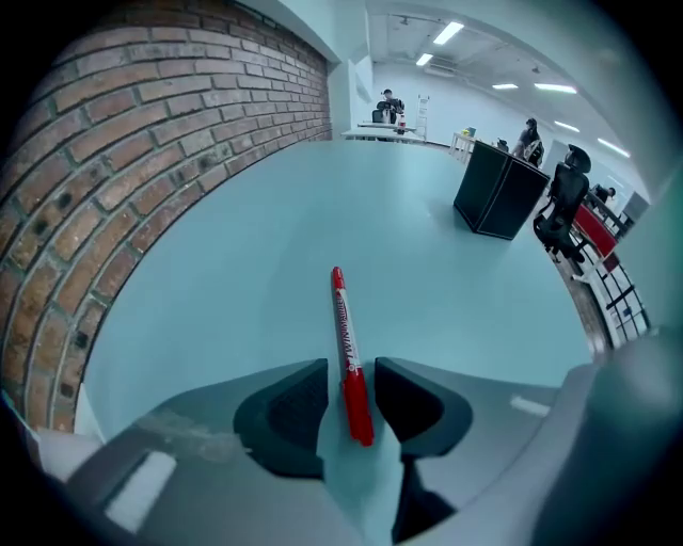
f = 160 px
Prompt: depth check: the spot at pixel (263, 340) vs the spot at pixel (331, 196), which is farther
Response: The spot at pixel (331, 196).

Prompt: depth check: the spot at pixel (465, 194) vs the spot at pixel (411, 278), which is farther
Response: The spot at pixel (465, 194).

Prompt: depth check: the spot at pixel (425, 269) vs the spot at pixel (383, 182), which is farther
Response: The spot at pixel (383, 182).

